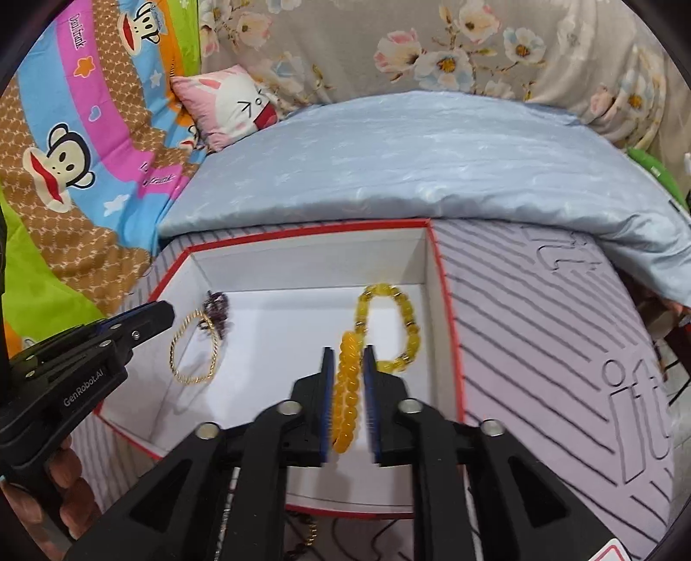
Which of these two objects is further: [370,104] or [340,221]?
[370,104]

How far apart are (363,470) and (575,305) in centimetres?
22.0

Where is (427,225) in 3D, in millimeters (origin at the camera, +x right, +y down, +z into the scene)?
(59, -48, 186)

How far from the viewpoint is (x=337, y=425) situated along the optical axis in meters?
0.113

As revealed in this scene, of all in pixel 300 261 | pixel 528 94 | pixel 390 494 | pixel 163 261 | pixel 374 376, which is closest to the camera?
pixel 374 376

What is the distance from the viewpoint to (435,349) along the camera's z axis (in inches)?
6.52

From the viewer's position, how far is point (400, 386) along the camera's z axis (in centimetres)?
9.1

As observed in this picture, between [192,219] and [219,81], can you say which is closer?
[192,219]

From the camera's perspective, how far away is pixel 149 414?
0.164 m

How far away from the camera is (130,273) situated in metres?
0.351

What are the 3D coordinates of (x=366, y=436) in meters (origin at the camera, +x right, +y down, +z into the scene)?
(0.012, 0.090, 0.148)

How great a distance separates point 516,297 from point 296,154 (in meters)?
0.456

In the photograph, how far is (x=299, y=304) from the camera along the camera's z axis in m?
0.238

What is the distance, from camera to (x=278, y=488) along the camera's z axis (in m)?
0.048

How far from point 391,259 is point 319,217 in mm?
142

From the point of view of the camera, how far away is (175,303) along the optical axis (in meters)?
0.215

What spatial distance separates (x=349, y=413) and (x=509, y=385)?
4.50 inches

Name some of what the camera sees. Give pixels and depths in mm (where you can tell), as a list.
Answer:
- striped lilac bedsheet (540, 345): 161 mm
- chunky amber-orange bead bracelet (348, 389)
- pale yellow bead bracelet (410, 319)
